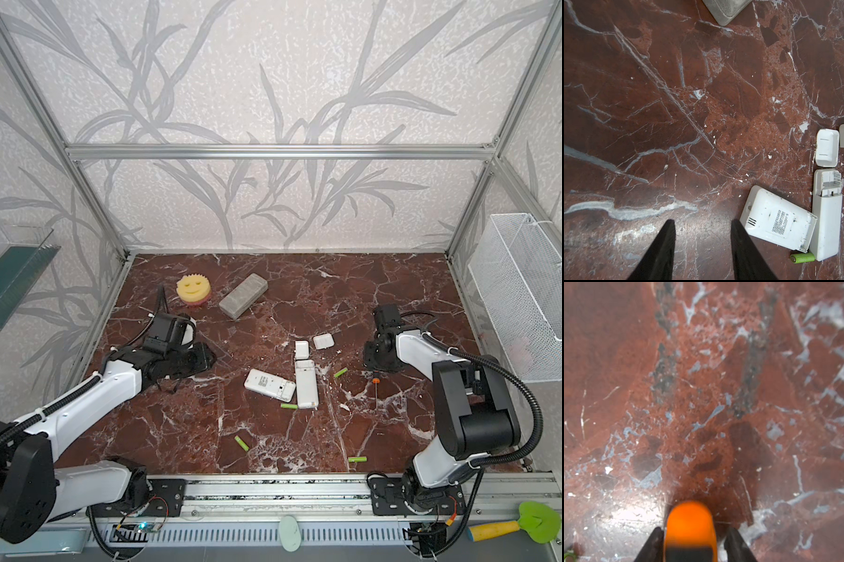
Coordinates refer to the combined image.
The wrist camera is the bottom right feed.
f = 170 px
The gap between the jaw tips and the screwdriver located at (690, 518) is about 0.022 m.
